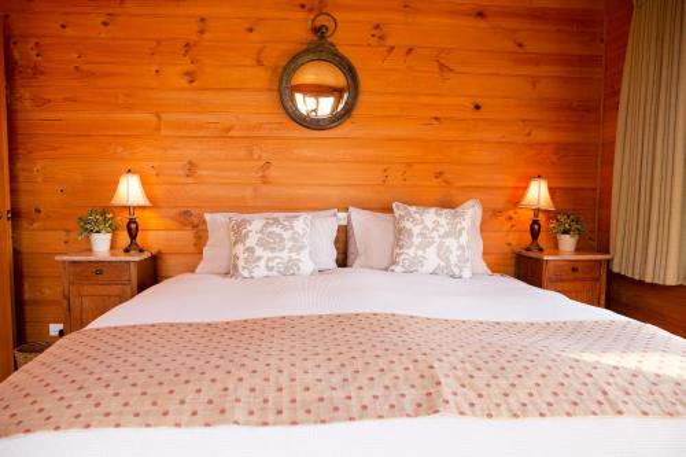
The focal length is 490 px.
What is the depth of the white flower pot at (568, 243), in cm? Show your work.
Edges: (556, 238), (578, 238)
Physical size ≈ 13.8 cm
Apparent size = 578 − 556 = 22 px
Distance = focal length × physical size ÷ apparent size = 490 × 13.8 ÷ 22 = 307.4 cm
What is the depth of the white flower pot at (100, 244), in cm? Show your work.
Edges: (89, 237), (112, 237)
Physical size ≈ 13.4 cm
Apparent size = 112 − 89 = 23 px
Distance = focal length × physical size ÷ apparent size = 490 × 13.4 ÷ 23 = 285.5 cm
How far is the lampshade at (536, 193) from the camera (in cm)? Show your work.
Edges: (517, 206), (554, 206)
Physical size ≈ 22.7 cm
Apparent size = 554 − 517 = 37 px
Distance = focal length × physical size ÷ apparent size = 490 × 22.7 ÷ 37 = 300.6 cm
